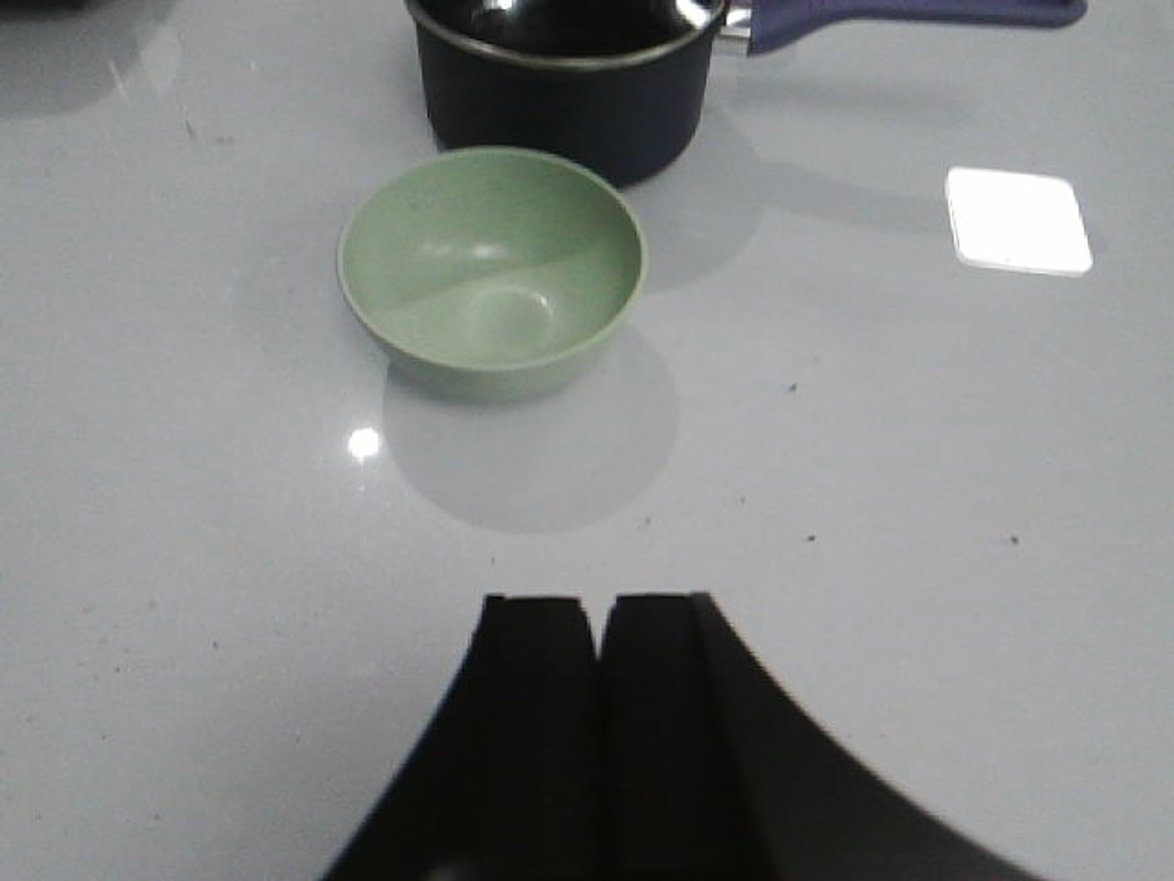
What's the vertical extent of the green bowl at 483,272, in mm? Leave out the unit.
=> 54
